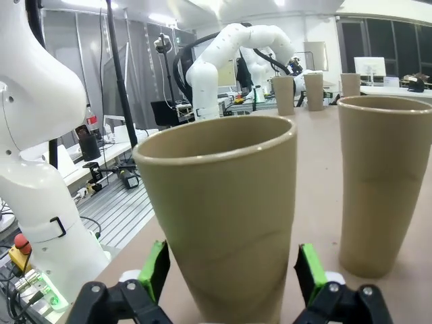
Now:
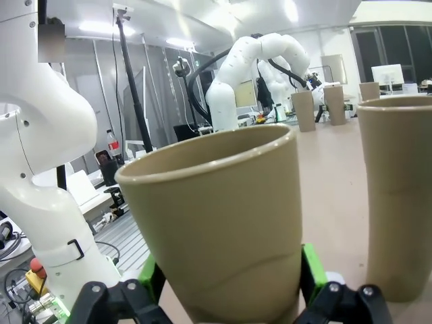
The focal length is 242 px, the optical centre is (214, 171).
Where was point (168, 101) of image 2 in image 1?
[146, 77]
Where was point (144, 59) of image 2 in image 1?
[125, 34]
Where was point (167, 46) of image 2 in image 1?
[149, 22]
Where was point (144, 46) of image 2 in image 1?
[126, 21]
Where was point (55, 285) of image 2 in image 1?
[40, 260]
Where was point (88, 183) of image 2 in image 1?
[68, 157]
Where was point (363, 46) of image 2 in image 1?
[348, 36]
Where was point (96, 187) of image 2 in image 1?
[74, 161]
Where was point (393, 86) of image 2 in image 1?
[375, 77]
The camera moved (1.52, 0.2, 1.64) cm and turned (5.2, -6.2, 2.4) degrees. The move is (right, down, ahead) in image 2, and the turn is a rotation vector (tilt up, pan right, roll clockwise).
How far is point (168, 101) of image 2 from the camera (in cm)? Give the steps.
In image 1: (146, 77)
Lens distortion: too large to triangulate
Depth by eye ≈ 468.6 cm
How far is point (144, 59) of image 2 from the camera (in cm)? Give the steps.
In image 1: (125, 34)
Lens distortion: too large to triangulate
Depth by eye ≈ 398.5 cm
